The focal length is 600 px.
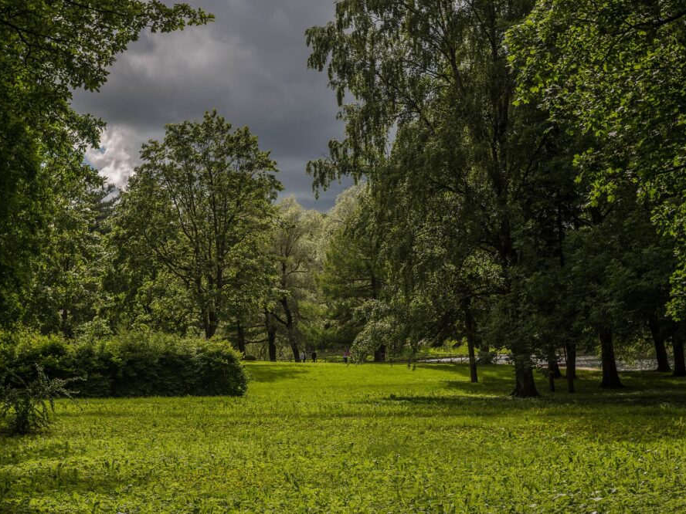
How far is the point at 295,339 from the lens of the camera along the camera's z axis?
163ft

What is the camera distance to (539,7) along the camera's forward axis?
1217 centimetres

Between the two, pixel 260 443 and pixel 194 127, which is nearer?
pixel 260 443

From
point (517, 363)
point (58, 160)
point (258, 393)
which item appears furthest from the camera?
point (258, 393)

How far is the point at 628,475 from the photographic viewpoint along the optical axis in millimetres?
9135

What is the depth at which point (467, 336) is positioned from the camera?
96.3ft

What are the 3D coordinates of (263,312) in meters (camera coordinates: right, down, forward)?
(-6.62, 4.68, 49.71)

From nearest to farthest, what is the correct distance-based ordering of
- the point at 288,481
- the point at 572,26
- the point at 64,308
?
the point at 288,481 → the point at 572,26 → the point at 64,308

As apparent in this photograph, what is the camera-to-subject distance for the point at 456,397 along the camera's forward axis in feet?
79.0

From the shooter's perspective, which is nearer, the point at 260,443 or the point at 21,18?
the point at 21,18

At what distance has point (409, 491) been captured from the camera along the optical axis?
28.8 ft

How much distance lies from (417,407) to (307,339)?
35.8 meters

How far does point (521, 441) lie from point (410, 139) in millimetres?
12255

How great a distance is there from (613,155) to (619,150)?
915 mm

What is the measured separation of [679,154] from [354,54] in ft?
46.5

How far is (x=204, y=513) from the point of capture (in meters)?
7.70

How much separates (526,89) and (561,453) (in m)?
7.44

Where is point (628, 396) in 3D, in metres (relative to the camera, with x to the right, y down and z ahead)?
(10.69, 5.22, 22.69)

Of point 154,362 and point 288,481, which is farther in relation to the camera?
point 154,362

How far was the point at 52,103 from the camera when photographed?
11753 mm

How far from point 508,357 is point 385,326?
15.3 feet

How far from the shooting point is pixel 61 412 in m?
16.2

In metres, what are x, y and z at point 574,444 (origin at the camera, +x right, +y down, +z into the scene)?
(4.53, 3.68, 11.83)
